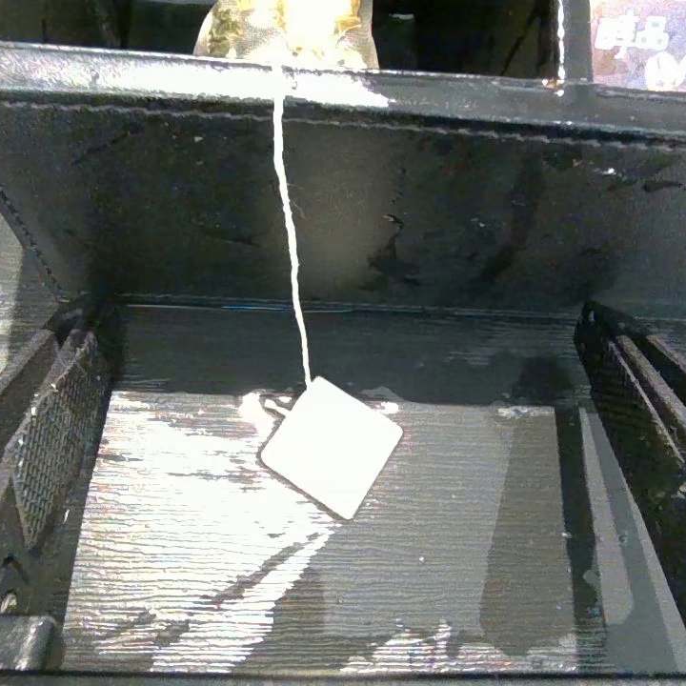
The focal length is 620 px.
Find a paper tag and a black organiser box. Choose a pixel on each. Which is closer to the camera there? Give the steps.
Paper tag: pixel (329, 449), depth ≈ 12.1 cm
Black organiser box: pixel (532, 193), depth ≈ 9.4 cm
Comparison: 9.4 < 12.1
Closer: black organiser box
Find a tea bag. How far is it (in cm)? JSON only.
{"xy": [312, 34], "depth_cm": 10.7}
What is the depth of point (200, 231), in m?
0.102
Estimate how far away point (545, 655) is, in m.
0.114
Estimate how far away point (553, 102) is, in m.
0.081
